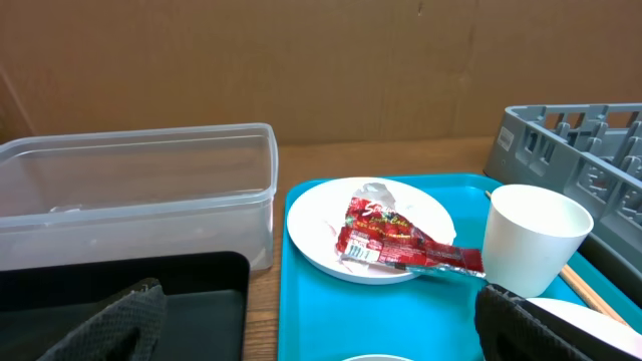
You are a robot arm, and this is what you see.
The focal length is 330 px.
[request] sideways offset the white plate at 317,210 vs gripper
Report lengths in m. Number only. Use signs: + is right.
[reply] -0.006
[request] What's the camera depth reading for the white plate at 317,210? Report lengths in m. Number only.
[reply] 0.408
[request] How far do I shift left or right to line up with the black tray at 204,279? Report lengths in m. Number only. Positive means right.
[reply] -0.109
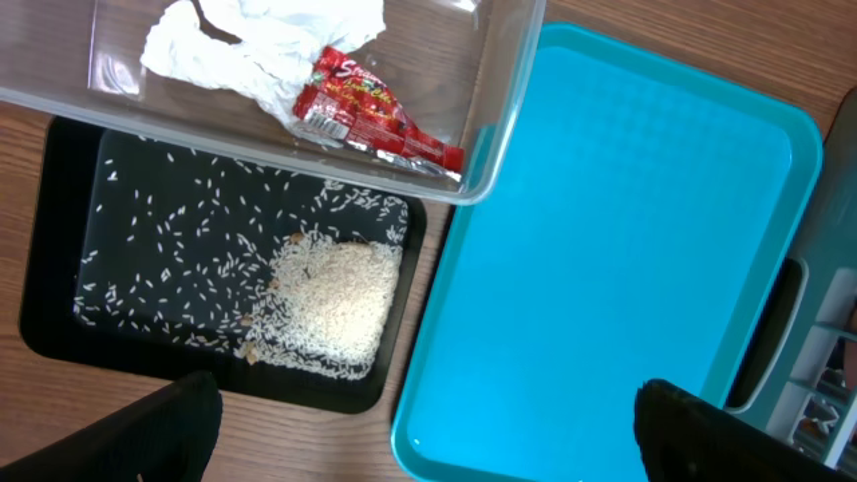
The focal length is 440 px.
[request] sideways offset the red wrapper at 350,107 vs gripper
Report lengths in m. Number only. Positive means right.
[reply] -0.060
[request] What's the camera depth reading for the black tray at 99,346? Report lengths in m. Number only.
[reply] 0.350
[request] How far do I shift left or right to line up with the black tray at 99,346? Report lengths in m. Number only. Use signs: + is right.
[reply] -0.269
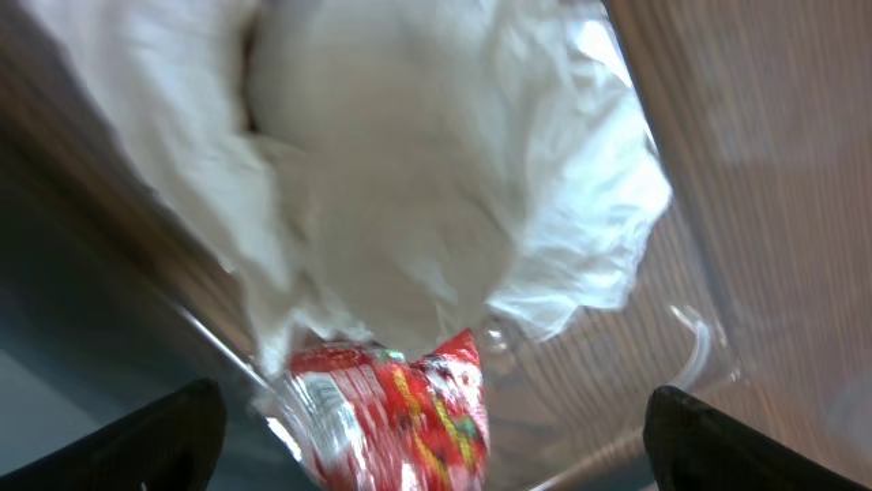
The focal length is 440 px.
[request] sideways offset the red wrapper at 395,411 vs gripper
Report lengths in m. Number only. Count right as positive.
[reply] -0.013
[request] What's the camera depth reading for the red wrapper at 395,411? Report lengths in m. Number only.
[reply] 0.142
